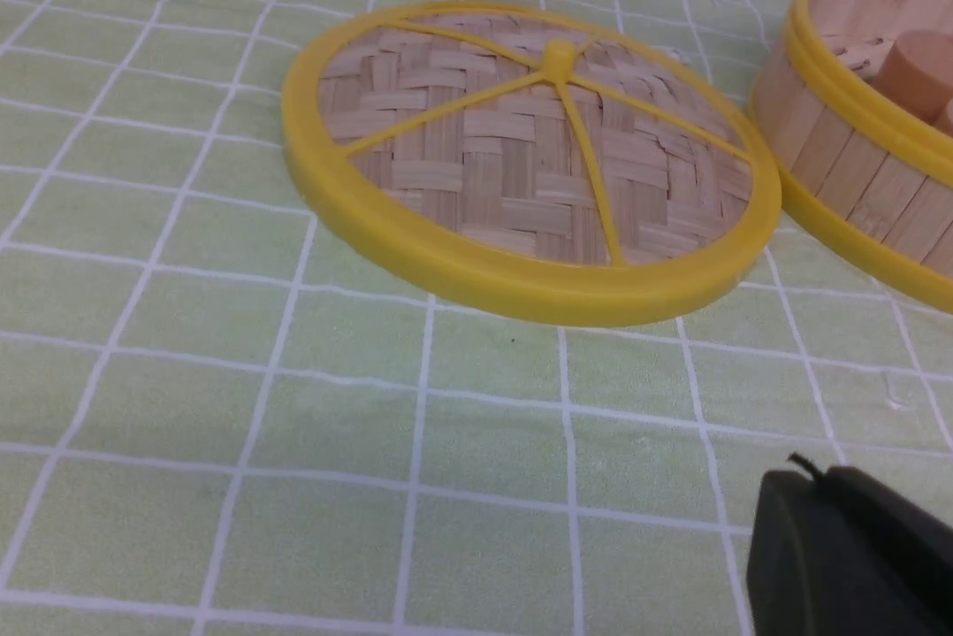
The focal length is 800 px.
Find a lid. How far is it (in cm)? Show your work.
Pixel: (530, 158)
Opposite edges: (282, 90), (769, 238)
Size in pixels = √((769 − 282)² + (238 − 90)²) = 509 px
Actual size ≈ 20.8 cm
Distance = focal length × actual size / size in pixels = 800 × 20.8 / 509 = 32.7 cm
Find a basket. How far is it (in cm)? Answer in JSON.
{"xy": [893, 199], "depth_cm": 33.3}
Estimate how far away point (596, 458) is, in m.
0.252
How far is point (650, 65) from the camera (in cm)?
39.6
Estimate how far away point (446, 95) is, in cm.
32.5
